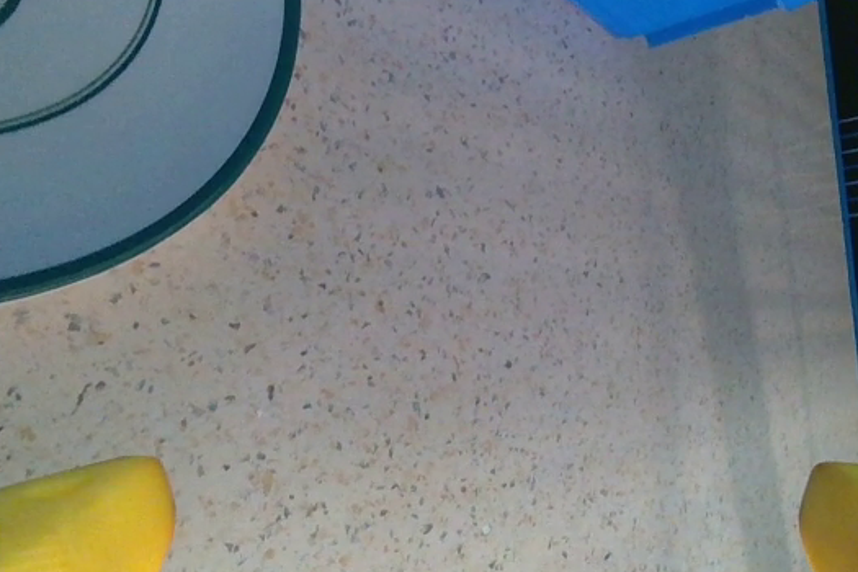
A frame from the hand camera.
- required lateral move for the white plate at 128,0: left
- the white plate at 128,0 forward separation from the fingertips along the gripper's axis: 10.8 cm
